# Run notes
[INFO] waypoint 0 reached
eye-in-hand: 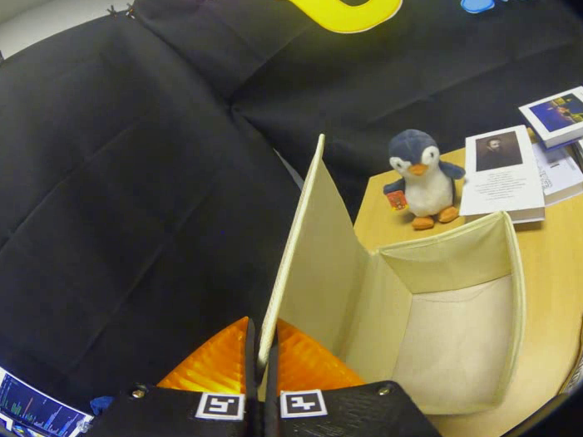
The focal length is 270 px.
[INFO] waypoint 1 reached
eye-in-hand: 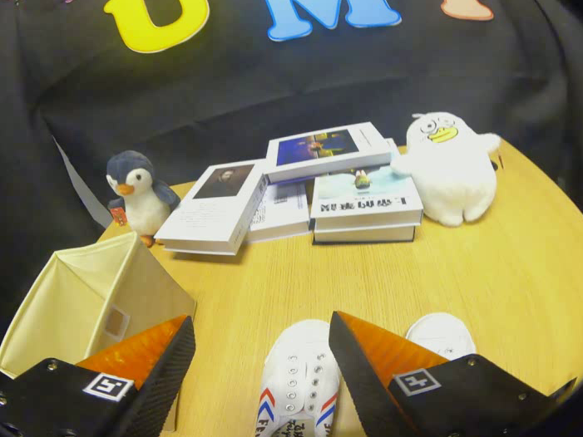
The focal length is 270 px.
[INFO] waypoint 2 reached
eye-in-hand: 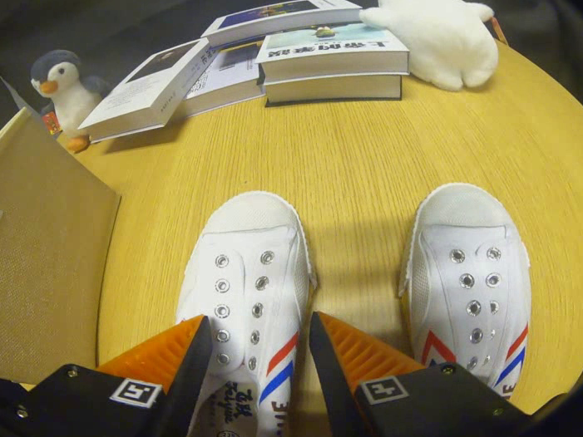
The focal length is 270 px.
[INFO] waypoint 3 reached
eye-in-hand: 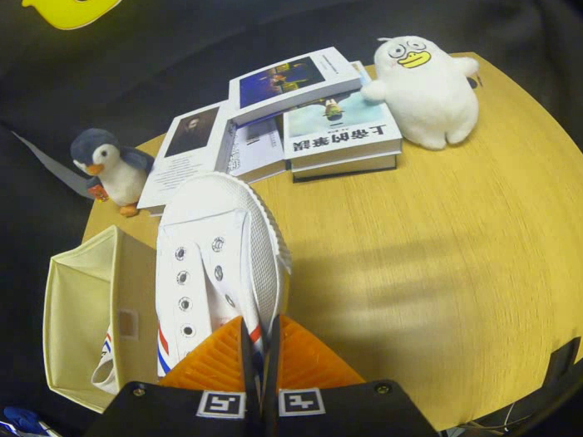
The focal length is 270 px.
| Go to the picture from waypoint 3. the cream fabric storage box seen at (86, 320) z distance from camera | 33.9 cm |
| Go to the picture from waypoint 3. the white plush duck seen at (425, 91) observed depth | 29.9 cm |
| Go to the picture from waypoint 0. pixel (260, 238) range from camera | 94.1 cm |
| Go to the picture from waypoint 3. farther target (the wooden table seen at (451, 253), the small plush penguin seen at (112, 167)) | the small plush penguin |
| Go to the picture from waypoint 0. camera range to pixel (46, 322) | 40.2 cm |
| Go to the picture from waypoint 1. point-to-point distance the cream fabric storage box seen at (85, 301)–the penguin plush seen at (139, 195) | 27.0 cm |
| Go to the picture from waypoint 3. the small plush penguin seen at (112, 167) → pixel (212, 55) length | 42.3 cm |
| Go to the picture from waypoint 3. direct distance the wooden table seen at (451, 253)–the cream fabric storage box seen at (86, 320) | 57.4 cm |
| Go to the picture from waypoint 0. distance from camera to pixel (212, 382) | 7.7 cm |
